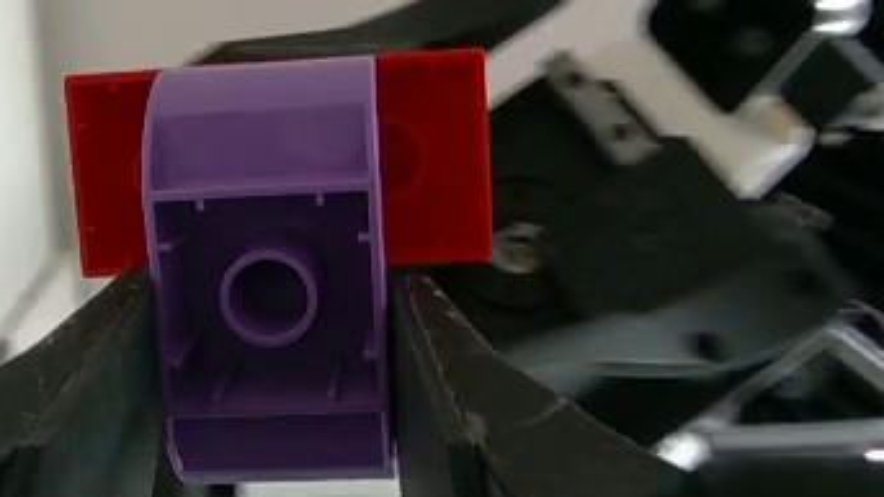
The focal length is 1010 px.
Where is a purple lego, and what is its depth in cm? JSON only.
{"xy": [261, 153], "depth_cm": 14.0}
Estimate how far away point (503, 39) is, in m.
0.267
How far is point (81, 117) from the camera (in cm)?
15.8
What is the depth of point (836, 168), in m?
3.473
